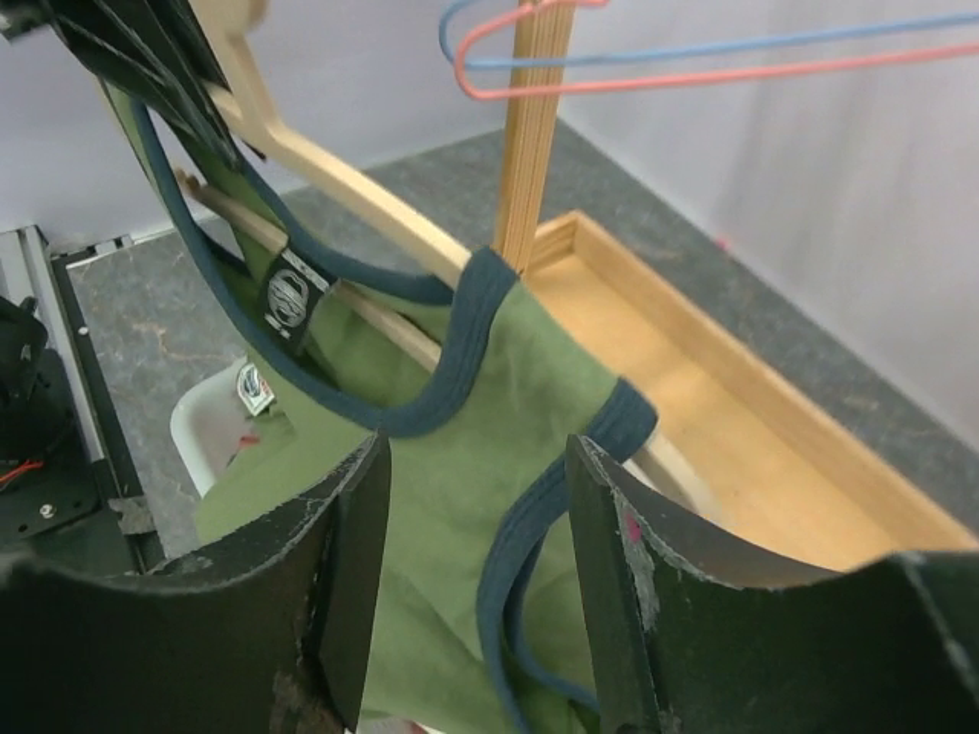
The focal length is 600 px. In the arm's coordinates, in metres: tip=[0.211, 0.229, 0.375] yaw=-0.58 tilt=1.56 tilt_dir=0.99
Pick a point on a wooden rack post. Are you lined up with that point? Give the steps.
Wooden rack post: pixel (542, 34)
Spot straight below the gripper: (450, 674)
Offset right in the picture: about 0.052 m
Offset up in the picture: about 0.415 m
Picture right, in the arm's axes = (cos(yaw), sin(yaw)) = (cos(-0.58), sin(-0.58)) = (0.836, -0.548)
Picture up, in the arm's axes = (-sin(yaw), cos(yaw)) = (0.548, 0.836)
Move = offset right * picture right + offset up * picture up = 0.052 * (0.836, -0.548) + 0.415 * (0.548, 0.836) = (0.271, 0.318) m
Target = tip + move = (0.211, 0.229) + (0.271, 0.318) = (0.482, 0.547) m
Distance to move = sqrt(0.271^2 + 0.318^2) = 0.418 m
Lined up (within 0.02 m)? 0.418 >= 0.02, so no
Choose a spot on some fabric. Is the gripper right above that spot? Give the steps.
Fabric: pixel (456, 627)
Spot straight below the gripper: (450, 674)
Offset right in the picture: about 0.002 m
Offset up in the picture: about 0.017 m
Picture right, in the arm's axes = (cos(yaw), sin(yaw)) = (cos(-0.58), sin(-0.58)) = (0.836, -0.548)
Picture up, in the arm's axes = (-sin(yaw), cos(yaw)) = (0.548, 0.836)
Move = offset right * picture right + offset up * picture up = 0.002 * (0.836, -0.548) + 0.017 * (0.548, 0.836) = (0.011, 0.013) m
Target = tip + move = (0.211, 0.229) + (0.011, 0.013) = (0.222, 0.242) m
Distance to move = sqrt(0.011^2 + 0.013^2) = 0.017 m
Lined up (within 0.02 m)? 0.017 < 0.02, so yes
